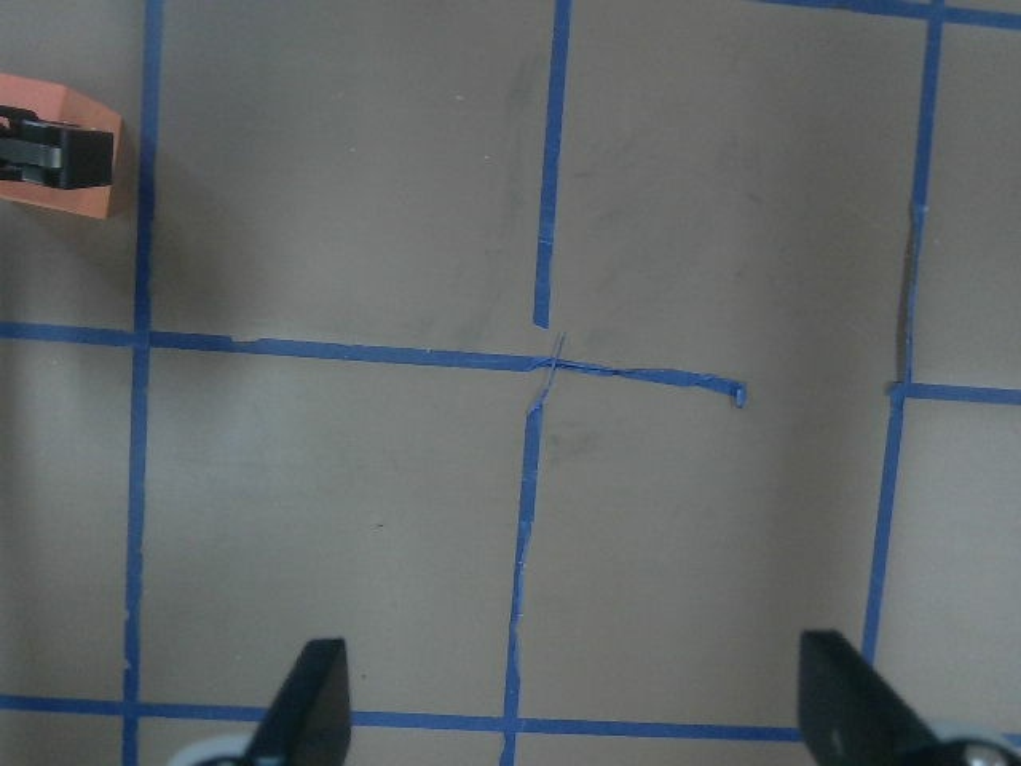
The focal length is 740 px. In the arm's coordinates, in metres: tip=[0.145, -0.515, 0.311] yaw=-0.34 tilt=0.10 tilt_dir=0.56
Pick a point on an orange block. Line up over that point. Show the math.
Orange block: pixel (55, 102)
Spot straight below the gripper: (506, 465)
Error right in the image: about -0.231 m
Error up in the image: about 0.204 m
Image right, in the arm's axes = (cos(yaw), sin(yaw)) = (cos(-0.34), sin(-0.34)) = (0.943, -0.333)
Image up, in the arm's axes = (-sin(yaw), cos(yaw)) = (0.333, 0.943)
Move = error right * image right + error up * image up = -0.231 * (0.943, -0.333) + 0.204 * (0.333, 0.943) = (-0.150, 0.269) m
Target = tip + move = (0.145, -0.515) + (-0.150, 0.269) = (-0.005, -0.246) m
Distance to move = sqrt((-0.150)^2 + 0.269^2) = 0.308 m
Lined up already (within 0.02 m)? 0.308 >= 0.02, so no
